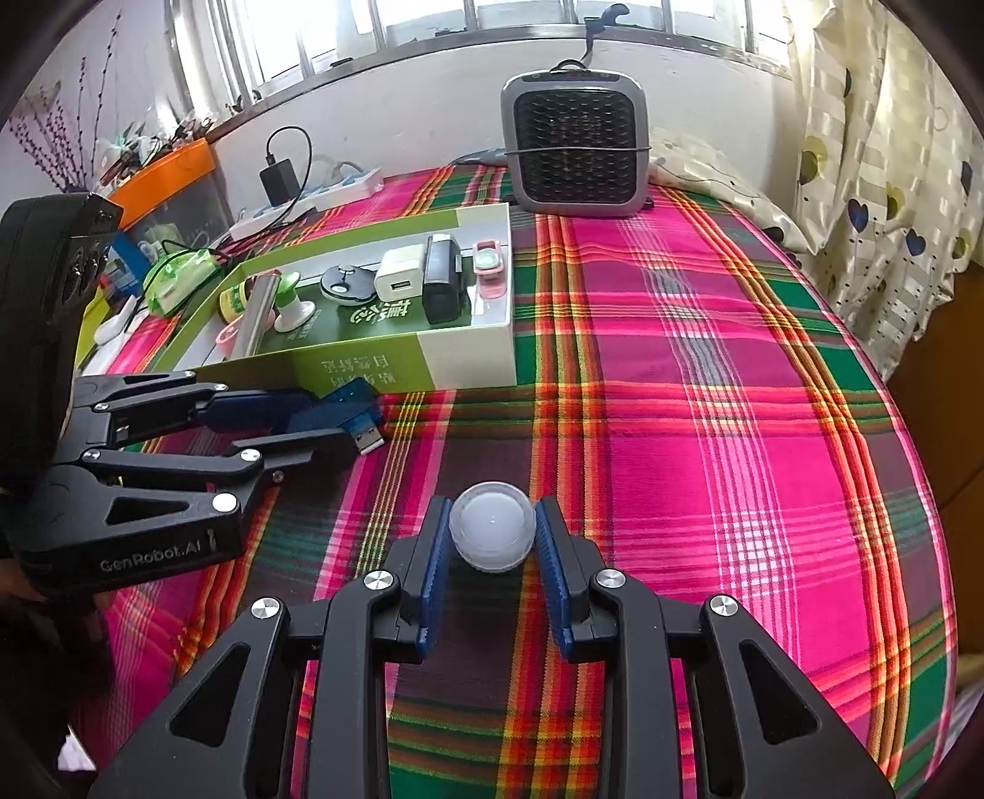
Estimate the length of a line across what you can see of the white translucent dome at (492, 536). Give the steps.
True size ≈ 2.9 cm
Opposite edges: (492, 481), (492, 573)
Apparent size = 573 − 481 = 92 px
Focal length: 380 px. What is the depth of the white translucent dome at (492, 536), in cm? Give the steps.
Depth = focal length × true size ÷ apparent size = 380 × 2.9 ÷ 92 = 12.0 cm
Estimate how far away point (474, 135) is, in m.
0.447
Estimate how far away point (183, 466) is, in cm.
8.8
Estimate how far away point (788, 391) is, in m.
0.143
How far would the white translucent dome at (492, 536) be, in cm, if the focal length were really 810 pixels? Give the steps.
Depth = focal length × true size ÷ apparent size = 810 × 2.9 ÷ 92 = 25.5 cm
